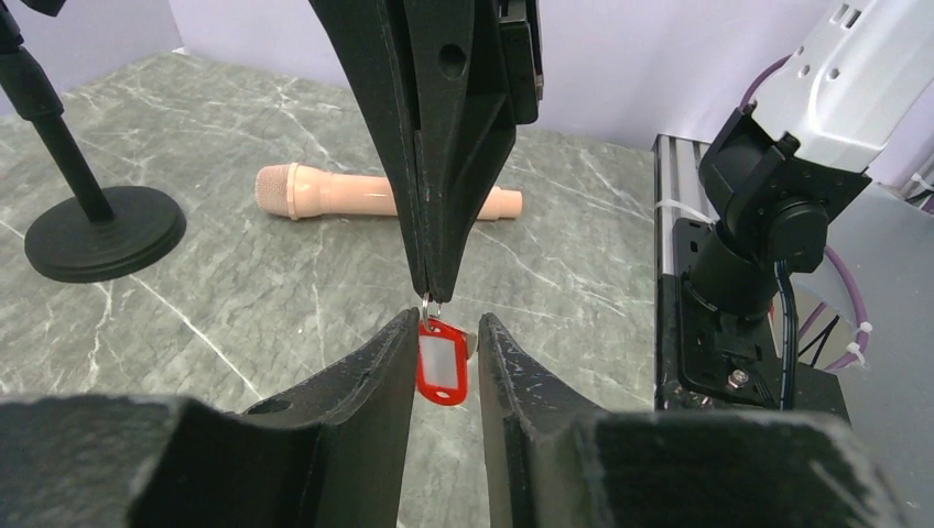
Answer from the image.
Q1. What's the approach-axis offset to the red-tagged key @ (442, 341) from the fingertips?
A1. 0.4 inches

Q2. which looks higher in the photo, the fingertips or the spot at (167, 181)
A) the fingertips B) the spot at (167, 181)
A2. B)

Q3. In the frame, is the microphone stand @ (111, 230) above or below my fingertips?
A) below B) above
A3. B)

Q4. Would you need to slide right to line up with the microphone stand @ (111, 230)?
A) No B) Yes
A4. A)

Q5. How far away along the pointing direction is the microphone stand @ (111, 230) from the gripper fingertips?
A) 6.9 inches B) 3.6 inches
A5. A)

